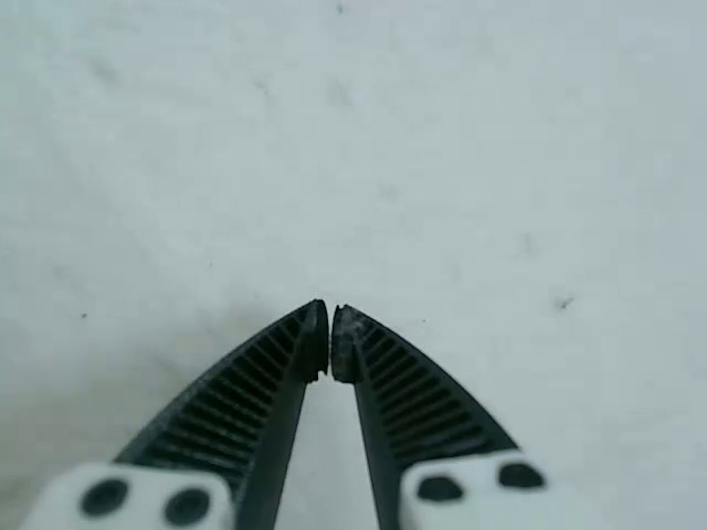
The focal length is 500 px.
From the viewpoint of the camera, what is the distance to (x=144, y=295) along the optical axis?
0.140 metres

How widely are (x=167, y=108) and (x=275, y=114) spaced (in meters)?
0.031

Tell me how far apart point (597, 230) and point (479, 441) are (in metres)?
0.115

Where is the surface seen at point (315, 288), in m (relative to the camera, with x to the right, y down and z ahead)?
(-0.010, 0.010, 0.151)

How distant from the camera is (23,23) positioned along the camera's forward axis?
0.138 metres

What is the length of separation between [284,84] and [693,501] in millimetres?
202

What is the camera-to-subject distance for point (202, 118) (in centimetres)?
14.6

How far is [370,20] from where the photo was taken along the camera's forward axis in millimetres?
161

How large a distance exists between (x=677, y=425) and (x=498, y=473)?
0.456ft

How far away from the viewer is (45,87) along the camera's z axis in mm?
138

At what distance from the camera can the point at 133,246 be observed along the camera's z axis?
139 mm

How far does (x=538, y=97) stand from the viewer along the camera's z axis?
0.173 metres

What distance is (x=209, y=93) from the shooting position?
0.147 meters

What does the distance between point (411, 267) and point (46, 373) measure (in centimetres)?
10.7

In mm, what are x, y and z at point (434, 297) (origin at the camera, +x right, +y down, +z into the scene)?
(28, 13, 160)

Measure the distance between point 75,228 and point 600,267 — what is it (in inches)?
6.54

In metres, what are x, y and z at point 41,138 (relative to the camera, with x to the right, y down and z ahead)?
(-0.083, -0.032, 0.137)

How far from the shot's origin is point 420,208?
0.161 metres
